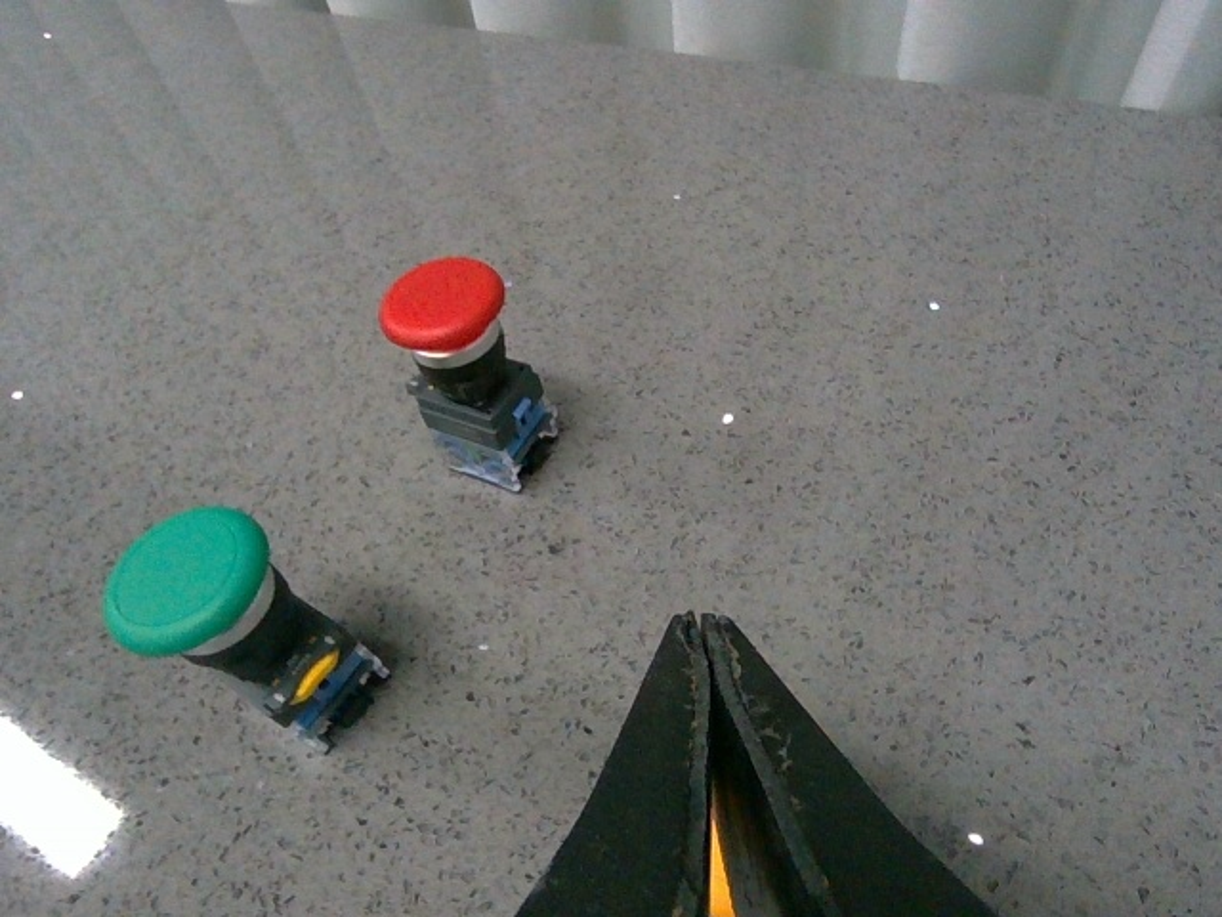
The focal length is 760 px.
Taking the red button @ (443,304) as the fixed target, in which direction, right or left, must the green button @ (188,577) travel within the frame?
Right
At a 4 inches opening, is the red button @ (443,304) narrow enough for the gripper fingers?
Yes
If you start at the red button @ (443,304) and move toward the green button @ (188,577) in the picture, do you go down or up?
Down
